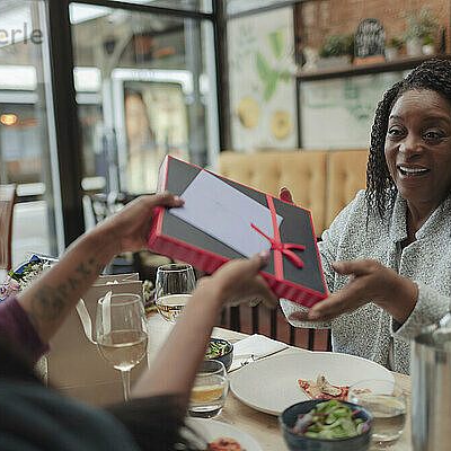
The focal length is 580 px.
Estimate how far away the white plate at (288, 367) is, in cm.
123.8
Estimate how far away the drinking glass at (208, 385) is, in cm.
106.3
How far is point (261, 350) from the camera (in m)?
1.490
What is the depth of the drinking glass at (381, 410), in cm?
91.6
